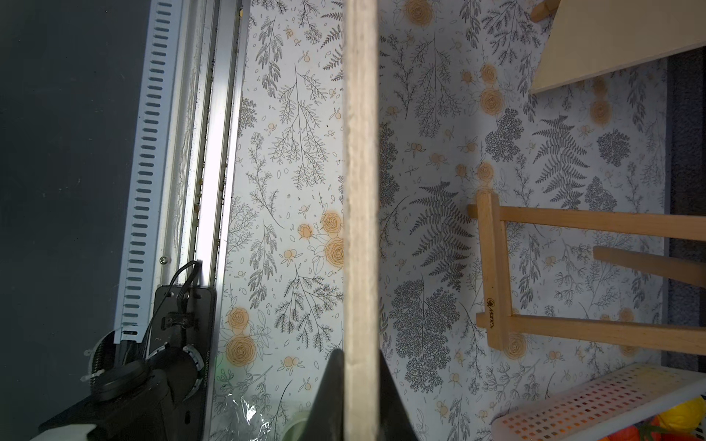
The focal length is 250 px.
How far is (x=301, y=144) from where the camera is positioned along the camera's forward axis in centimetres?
35.7

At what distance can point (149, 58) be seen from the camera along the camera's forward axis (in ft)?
1.10

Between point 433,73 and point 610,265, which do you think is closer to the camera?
point 433,73

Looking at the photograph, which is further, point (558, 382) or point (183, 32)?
point (558, 382)

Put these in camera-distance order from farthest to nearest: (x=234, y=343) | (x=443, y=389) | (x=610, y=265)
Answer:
(x=610, y=265), (x=443, y=389), (x=234, y=343)

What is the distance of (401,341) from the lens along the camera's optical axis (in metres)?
0.37

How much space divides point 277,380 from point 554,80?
53.6cm

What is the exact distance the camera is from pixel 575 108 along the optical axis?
1.356 ft

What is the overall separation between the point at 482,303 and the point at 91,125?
0.60 meters

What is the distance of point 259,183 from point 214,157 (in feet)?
0.23

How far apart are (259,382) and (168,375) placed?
0.363 ft

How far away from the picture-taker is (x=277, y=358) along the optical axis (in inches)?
13.56

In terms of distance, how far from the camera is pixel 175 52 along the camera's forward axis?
0.34 meters

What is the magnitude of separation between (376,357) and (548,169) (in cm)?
46.4

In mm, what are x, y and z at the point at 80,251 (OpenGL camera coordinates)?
(-357, -35, -318)

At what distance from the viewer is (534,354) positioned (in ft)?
1.29

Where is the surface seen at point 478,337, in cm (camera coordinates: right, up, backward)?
(18.9, -16.6, -38.3)

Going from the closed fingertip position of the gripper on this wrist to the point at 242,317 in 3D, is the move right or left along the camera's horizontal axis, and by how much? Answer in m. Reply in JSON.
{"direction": "left", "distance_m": 0.157}

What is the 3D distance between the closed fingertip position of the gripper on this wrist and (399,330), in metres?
0.30

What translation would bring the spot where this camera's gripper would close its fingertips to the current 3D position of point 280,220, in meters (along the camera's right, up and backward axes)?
(-0.108, 0.053, -0.256)

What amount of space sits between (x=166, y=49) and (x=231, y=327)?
14.54 inches

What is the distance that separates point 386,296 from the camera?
1.200 ft

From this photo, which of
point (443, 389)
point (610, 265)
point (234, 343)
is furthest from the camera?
point (610, 265)

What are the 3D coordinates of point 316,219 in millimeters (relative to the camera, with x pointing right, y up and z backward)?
(-57, 3, -357)

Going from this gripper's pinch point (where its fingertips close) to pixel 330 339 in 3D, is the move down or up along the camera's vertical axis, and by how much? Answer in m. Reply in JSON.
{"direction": "down", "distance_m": 0.105}

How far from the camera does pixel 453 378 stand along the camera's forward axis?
37.5 cm
